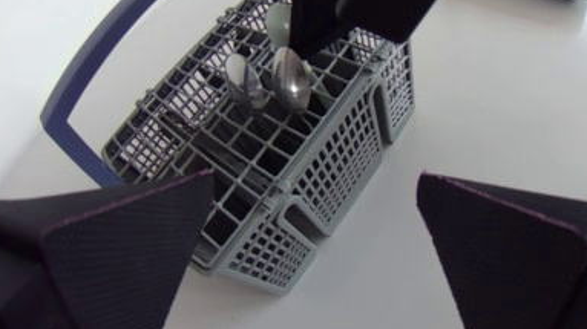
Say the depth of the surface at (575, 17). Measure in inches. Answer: 13.1 in
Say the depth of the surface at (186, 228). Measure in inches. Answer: 3.7 in
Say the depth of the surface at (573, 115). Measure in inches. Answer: 11.4 in
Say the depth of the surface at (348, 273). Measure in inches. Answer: 12.0 in
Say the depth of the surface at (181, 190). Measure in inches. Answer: 3.6 in
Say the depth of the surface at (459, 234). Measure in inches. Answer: 3.4 in
